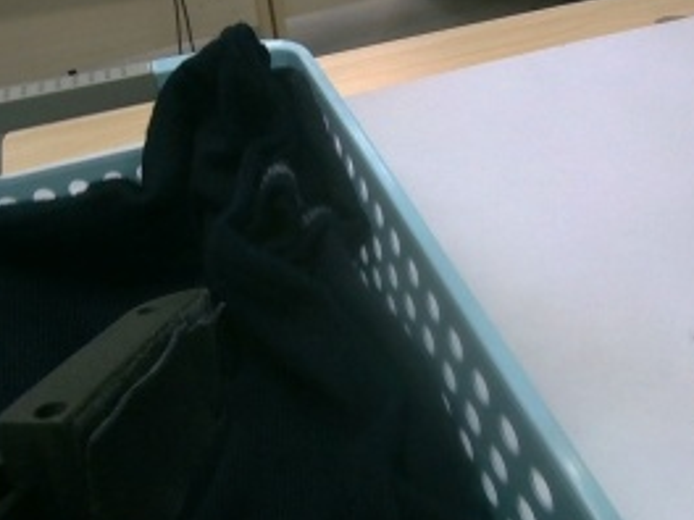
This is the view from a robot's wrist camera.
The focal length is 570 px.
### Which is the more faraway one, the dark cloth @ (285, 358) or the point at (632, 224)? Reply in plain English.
The point at (632, 224) is further away.

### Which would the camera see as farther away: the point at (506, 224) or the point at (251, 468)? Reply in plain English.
I'd go with the point at (506, 224).

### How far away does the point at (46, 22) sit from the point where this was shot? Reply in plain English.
That's 125.3 cm.

